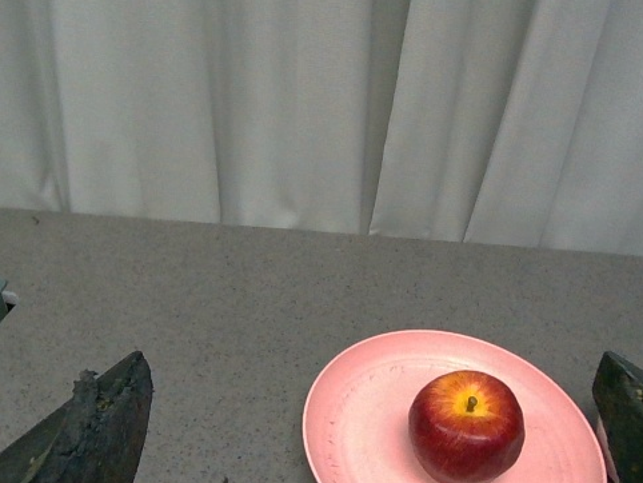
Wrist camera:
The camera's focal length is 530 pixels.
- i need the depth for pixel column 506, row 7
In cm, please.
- From where the picture was taken, pixel column 506, row 7 is about 58.0 cm away.
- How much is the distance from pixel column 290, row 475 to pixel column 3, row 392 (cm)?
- Straight-line distance, pixel column 290, row 475 to pixel column 3, row 392: 26.4 cm.
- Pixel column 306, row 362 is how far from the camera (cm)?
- The distance from the camera to pixel column 306, row 362 comes out to 50.1 cm.
